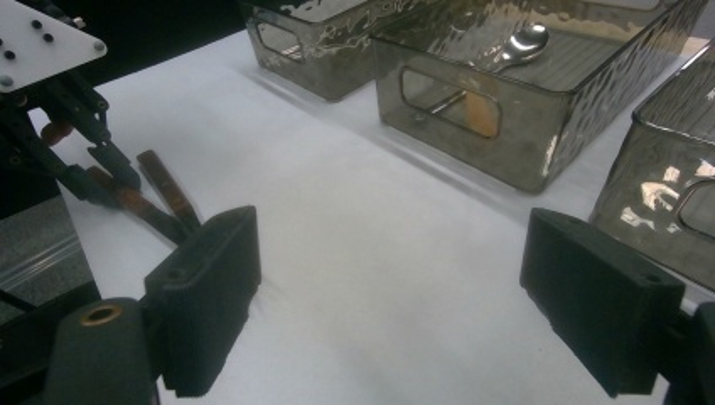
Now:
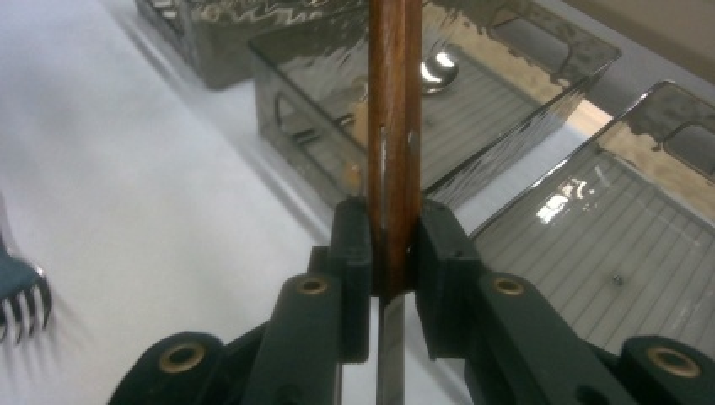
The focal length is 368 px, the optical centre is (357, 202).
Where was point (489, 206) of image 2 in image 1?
[625, 136]
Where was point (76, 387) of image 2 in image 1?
[292, 322]
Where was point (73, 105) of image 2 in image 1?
[230, 134]
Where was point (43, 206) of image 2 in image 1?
[228, 203]
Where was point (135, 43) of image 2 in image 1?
[262, 85]
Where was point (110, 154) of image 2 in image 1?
[267, 160]
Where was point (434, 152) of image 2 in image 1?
hidden
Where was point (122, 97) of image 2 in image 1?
[264, 121]
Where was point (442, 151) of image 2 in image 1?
hidden
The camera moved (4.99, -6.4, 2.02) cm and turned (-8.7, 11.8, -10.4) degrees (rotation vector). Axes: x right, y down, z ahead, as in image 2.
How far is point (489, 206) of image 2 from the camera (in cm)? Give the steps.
Same point in image 1: (625, 136)
Lens distortion: small
Corrected for the turn = (625, 136) rotated by (8.7, -11.8, 10.4) degrees = (540, 127)
Shift in y = 127 - 206 = -79 px
Pixels from centre = 127 - 202 = -75 px
Depth = (focal length · move down - pixels from centre · move ahead) / shift = (368 · (-6.4) - (-75) · 2.02) / (-79) = (-2355.2 - (-151.5)) / (-79) = -2203.7 / (-79) = 27.9 cm
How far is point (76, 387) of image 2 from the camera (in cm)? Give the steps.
Same point in image 1: (292, 322)
Lens distortion: small
Corrected for the turn = (292, 322) rotated by (8.7, -11.8, 10.4) degrees = (197, 248)
Shift in y = 248 - 387 = -139 px
Pixels from centre = 248 - 202 = 46 px
Depth = (focal length · move down - pixels from centre · move ahead) / shift = (368 · (-6.4) - 46 · 2.02) / (-139) = (-2355.2 - 92.92) / (-139) = -2448.12 / (-139) = 17.6 cm
